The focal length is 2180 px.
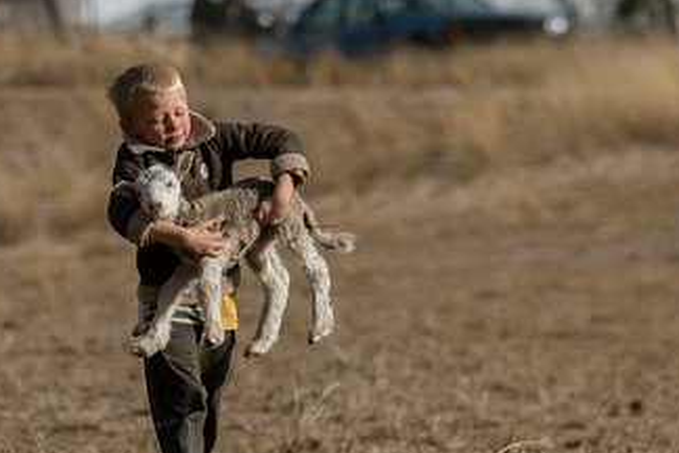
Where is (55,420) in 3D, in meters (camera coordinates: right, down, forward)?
(-1.26, 0.86, 9.75)

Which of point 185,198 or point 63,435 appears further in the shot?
point 63,435

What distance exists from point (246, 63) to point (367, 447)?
16256mm

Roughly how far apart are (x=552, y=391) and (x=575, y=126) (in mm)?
11197

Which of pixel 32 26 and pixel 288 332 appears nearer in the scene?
pixel 288 332

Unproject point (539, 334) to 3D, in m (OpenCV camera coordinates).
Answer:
(1.16, 0.62, 12.60)

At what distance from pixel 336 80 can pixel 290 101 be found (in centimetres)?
158

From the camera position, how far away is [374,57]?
2552cm

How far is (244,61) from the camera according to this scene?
24.8m

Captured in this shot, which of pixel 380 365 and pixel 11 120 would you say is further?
pixel 11 120

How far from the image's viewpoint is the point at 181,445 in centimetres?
611

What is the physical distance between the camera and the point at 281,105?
74.7ft

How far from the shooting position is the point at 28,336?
12.6m

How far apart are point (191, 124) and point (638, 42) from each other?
65.0 ft

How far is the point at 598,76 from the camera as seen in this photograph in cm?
2266

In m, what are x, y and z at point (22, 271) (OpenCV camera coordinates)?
(-2.39, 0.34, 16.50)

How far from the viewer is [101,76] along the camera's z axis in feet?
78.9

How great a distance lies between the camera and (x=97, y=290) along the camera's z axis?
598 inches

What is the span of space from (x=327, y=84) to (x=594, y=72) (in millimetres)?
3074

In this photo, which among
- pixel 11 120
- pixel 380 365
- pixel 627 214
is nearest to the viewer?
pixel 380 365

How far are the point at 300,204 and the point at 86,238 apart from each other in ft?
40.7

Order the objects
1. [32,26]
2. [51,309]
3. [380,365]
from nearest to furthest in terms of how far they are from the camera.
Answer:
[380,365] < [51,309] < [32,26]

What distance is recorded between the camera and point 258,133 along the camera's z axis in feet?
20.5
